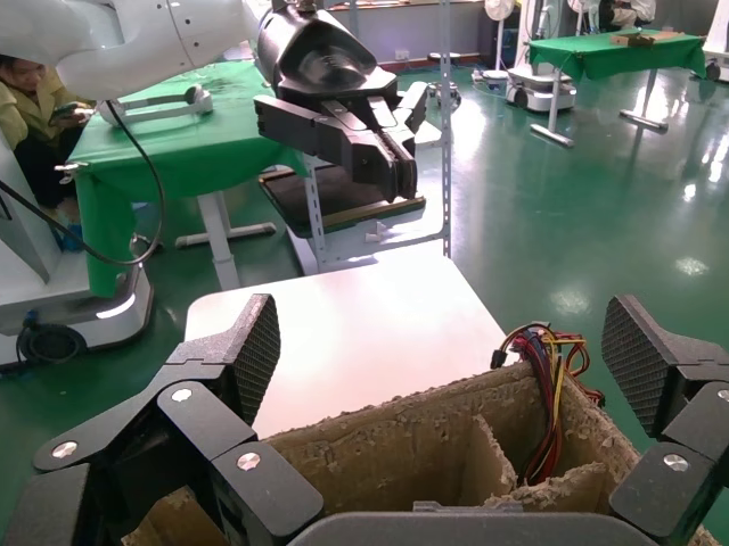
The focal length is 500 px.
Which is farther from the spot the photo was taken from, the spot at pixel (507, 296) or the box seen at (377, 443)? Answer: The spot at pixel (507, 296)
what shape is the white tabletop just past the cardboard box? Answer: Rectangular, with rounded corners
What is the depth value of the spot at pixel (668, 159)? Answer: 3.10 metres
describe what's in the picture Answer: A black two-finger gripper is over a divided cardboard box holding colored cables, with a white table, another robot arm, green-covered tables and a seated person on a shiny green floor behind it.
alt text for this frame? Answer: Wrist-camera view of an open gripper above a worn cardboard box with a bundle of colored wires hanging over its edge.
